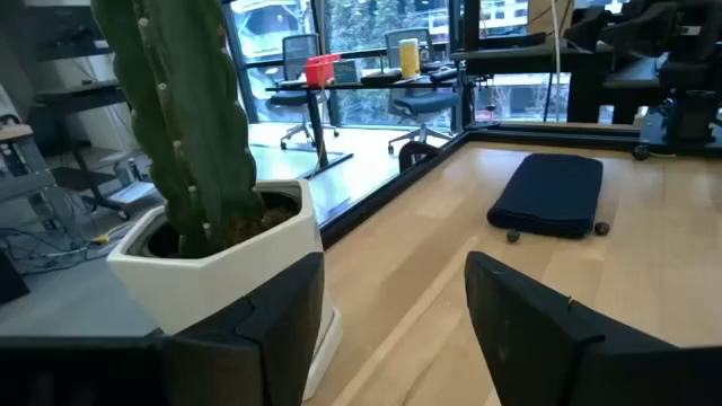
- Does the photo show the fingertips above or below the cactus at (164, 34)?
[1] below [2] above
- [1]
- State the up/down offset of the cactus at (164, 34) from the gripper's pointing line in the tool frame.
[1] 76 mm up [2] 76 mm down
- [1]
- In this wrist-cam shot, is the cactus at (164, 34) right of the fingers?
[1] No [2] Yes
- [1]
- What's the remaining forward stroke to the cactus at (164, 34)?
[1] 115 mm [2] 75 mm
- [1]
